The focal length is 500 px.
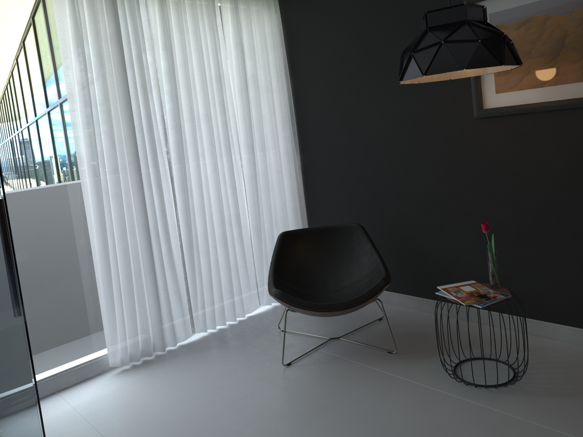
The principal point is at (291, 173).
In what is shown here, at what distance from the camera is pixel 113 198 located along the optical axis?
10.6 ft

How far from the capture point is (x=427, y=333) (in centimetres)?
322

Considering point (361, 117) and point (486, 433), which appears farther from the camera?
point (361, 117)

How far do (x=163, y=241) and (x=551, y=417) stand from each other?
2447 millimetres

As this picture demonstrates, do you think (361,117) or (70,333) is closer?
(70,333)

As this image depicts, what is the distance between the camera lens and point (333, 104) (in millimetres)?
3944

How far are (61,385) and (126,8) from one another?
2408 mm

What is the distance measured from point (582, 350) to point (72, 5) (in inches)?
140

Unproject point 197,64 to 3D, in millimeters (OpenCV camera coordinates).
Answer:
(-684, -792, 3648)

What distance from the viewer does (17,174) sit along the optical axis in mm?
2953

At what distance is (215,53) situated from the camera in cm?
371

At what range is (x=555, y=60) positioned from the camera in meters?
2.71

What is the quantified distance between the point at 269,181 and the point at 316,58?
3.46ft

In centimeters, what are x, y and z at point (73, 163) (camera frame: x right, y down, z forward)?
(-137, -6, 317)

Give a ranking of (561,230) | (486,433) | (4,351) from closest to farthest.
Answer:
(4,351) < (486,433) < (561,230)

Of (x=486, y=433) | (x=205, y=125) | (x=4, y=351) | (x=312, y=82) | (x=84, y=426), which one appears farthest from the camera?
(x=312, y=82)

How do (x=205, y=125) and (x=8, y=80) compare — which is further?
(x=205, y=125)

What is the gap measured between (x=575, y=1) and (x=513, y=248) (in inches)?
55.7

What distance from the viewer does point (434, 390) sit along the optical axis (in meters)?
2.55

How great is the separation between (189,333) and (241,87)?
1.86 metres

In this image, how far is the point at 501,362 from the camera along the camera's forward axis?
2738 millimetres

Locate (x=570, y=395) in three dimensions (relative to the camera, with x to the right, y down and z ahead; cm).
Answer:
(132, 105, 237)

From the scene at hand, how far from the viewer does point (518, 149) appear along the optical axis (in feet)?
9.63
